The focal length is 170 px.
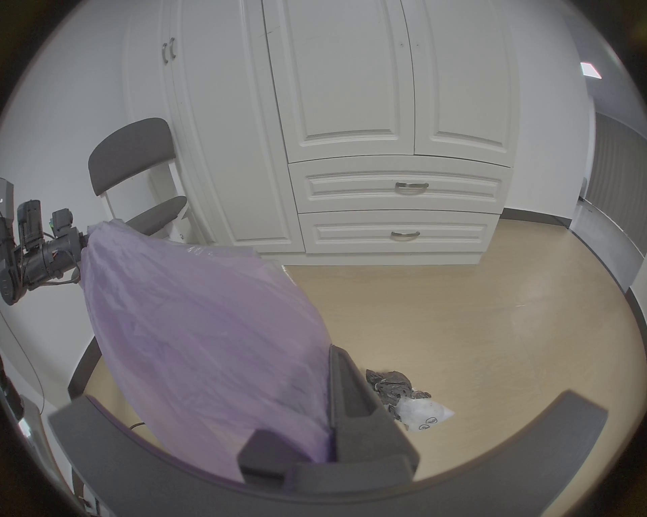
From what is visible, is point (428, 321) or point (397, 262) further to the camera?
point (397, 262)

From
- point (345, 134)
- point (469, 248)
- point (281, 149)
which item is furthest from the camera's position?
point (469, 248)

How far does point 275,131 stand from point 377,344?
0.721 metres

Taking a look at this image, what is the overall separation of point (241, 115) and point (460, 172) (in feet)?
2.398

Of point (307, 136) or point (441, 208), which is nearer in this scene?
point (307, 136)

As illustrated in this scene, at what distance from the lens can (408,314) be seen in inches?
21.07

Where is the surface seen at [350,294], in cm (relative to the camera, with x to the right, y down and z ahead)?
(9.9, 13.2, 64.0)

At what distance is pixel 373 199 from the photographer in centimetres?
55.9

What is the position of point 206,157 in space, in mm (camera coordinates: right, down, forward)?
(-446, -386, 526)

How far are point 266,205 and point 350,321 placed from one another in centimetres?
51.7

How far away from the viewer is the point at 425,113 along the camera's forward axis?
14.40 inches

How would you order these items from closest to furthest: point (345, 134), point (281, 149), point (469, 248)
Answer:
1. point (345, 134)
2. point (281, 149)
3. point (469, 248)

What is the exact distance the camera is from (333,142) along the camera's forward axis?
466 mm

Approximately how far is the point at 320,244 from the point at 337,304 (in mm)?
247

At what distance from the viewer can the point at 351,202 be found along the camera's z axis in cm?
57.8

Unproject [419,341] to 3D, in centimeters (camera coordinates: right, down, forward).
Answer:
(28.4, 24.6, 45.3)

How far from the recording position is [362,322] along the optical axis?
0.539 meters

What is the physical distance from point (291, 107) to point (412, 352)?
79.7 cm

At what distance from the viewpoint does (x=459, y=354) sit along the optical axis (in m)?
0.390

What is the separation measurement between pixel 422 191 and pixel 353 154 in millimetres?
256

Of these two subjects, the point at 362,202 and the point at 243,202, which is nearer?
the point at 362,202

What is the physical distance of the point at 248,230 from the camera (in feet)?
2.350

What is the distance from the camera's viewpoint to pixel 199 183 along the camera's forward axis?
0.597 meters
